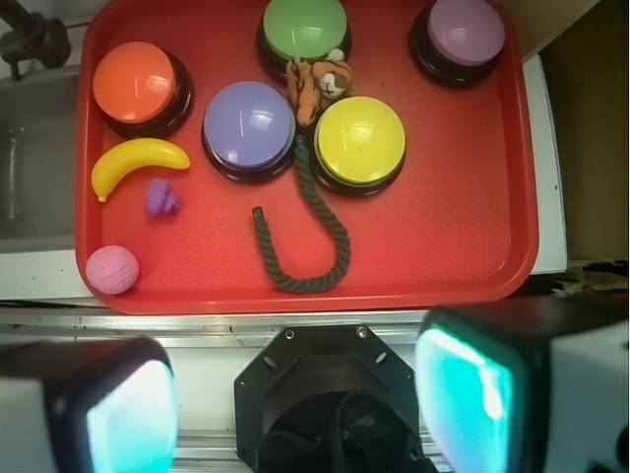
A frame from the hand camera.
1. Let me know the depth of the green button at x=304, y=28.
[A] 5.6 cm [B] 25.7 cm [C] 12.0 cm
B
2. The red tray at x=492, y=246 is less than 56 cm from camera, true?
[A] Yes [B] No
A
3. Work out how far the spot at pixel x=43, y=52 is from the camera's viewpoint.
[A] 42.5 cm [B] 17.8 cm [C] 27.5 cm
C
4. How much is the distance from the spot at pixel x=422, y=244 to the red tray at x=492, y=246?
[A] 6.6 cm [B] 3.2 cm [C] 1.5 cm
A
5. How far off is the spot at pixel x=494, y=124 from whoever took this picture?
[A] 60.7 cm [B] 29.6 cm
B
